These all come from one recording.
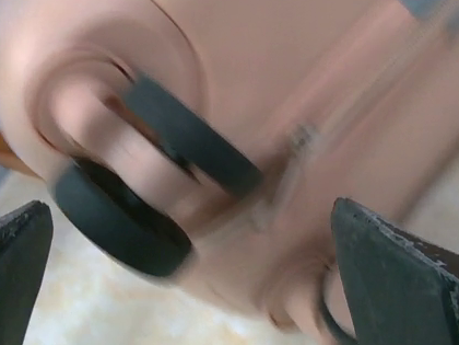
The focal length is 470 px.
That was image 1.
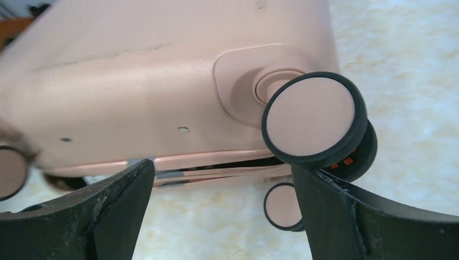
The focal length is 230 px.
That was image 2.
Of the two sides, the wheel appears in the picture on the right.
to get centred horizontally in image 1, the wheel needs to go right.
